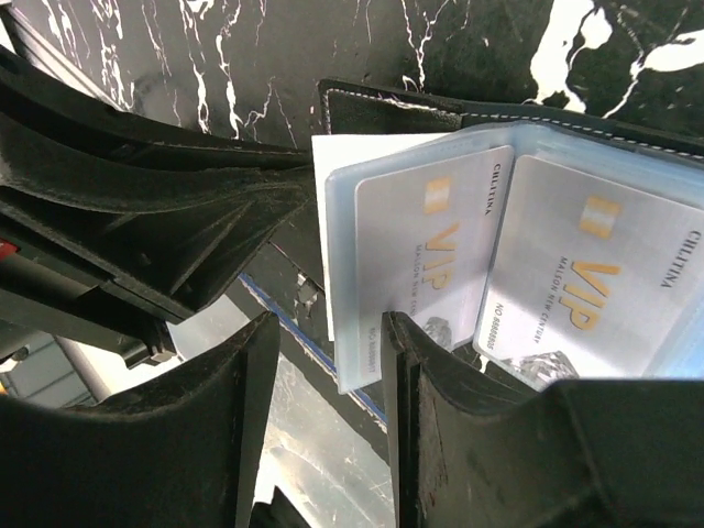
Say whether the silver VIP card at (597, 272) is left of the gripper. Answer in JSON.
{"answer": false}
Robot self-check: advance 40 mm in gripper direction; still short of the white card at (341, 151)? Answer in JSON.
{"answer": false}
